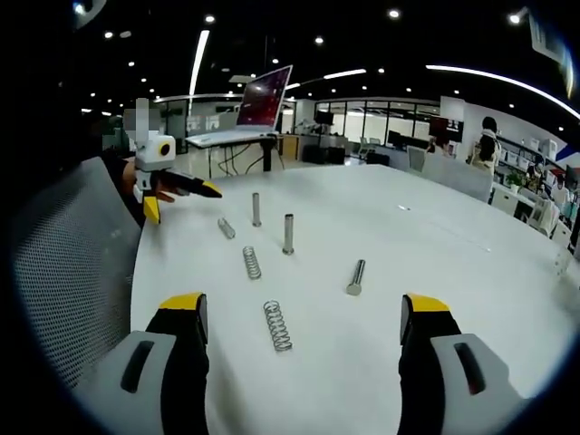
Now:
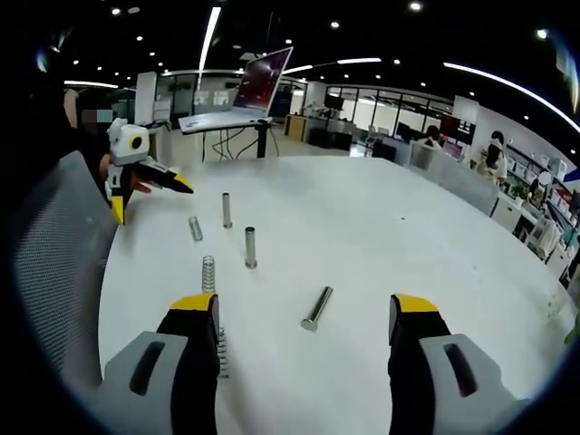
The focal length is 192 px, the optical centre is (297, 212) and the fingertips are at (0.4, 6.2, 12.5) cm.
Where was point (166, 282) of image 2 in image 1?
[207, 274]
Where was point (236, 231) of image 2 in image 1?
[265, 228]
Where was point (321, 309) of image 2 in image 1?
[359, 277]
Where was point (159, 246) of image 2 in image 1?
[192, 246]
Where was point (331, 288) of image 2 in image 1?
[364, 261]
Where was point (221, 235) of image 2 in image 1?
[253, 232]
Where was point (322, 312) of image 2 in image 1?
[361, 279]
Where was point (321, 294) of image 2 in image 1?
[357, 265]
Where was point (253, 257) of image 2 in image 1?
[290, 244]
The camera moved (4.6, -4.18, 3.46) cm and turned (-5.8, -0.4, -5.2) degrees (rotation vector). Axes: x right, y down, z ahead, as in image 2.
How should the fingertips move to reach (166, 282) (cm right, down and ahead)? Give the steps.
Match in image 1: (207, 274)
Lens distortion: too large to triangulate
Depth by eye ~ 18.5 cm
Right of the camera ~ -16.3 cm
Down from the camera ~ 8.7 cm
Offset = (right, down, depth) - fingertips = (-16.3, 8.7, 18.5) - (0.4, 6.2, 12.5) = (-16.7, 2.5, 6.0) cm
Would the fingertips close on that exact spot? no
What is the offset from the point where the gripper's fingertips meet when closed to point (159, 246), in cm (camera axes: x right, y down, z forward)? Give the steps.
Match in image 1: (192, 246)
Lens distortion: too large to triangulate
Depth by eye ~ 23.2 cm
Right of the camera ~ -21.0 cm
Down from the camera ~ 5.3 cm
Offset = (right, down, depth) - fingertips = (-21.0, 5.3, 23.2) - (0.4, 6.2, 12.5) = (-21.4, -0.9, 10.7) cm
Would the fingertips close on that exact spot? no
